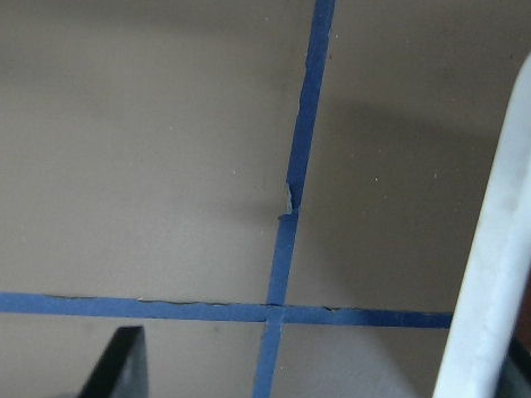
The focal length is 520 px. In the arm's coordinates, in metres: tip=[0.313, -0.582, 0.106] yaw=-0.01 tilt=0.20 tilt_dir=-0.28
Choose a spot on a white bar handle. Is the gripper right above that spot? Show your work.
White bar handle: pixel (516, 210)
Spot straight below the gripper: (246, 227)
Error right in the image ≈ 0.048 m
Error up in the image ≈ 0.044 m
Image right, in the arm's axes = (cos(yaw), sin(yaw)) = (cos(-0.01), sin(-0.01)) = (1.000, -0.010)
Image up, in the arm's axes = (-sin(yaw), cos(yaw)) = (0.010, 1.000)
Move = error right × image right + error up × image up = 0.048 × (1.000, -0.010) + 0.044 × (0.010, 1.000) = (0.048, 0.044) m
Goal = tip + move = (0.313, -0.582) + (0.048, 0.044) = (0.361, -0.538) m
Distance to move = √(0.048² + 0.044²) = 0.065 m
Lined up (within 0.02 m)? 0.065 ≥ 0.02, so no
